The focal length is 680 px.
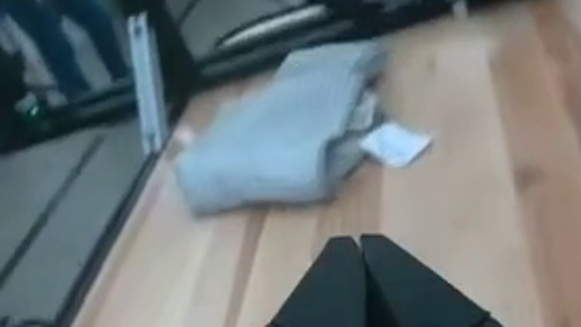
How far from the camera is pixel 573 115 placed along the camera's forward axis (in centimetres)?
45.2

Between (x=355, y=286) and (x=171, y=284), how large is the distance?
16.05 inches

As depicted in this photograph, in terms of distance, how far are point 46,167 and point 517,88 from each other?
296.0 cm

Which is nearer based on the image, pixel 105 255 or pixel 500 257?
pixel 500 257

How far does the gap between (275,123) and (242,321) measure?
0.636 ft

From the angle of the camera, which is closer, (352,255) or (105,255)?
(352,255)

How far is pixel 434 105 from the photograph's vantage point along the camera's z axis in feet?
1.747

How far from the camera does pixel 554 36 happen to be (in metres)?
0.546

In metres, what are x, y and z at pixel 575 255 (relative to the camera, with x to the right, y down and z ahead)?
(0.149, 0.048, 0.354)

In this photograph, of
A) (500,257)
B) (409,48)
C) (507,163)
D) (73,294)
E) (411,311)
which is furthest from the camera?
(409,48)

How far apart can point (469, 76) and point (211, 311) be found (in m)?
0.281

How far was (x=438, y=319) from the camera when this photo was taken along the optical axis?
0.075 metres

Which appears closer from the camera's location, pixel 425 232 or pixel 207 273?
pixel 425 232

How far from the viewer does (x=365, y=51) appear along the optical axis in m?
0.591

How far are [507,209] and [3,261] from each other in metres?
2.507

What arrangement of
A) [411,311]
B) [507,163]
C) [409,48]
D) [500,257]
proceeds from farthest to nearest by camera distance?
1. [409,48]
2. [507,163]
3. [500,257]
4. [411,311]

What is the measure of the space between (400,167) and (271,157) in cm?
9.8

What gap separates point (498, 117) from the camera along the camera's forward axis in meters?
0.484

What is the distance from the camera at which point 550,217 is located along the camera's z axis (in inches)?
15.08

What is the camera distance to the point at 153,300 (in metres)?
0.469

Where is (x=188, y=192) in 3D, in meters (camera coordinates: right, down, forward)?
(-0.082, 0.023, 0.538)

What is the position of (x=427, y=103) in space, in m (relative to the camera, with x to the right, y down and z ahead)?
(0.110, -0.049, 0.540)

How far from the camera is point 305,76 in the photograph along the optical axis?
1.934 ft
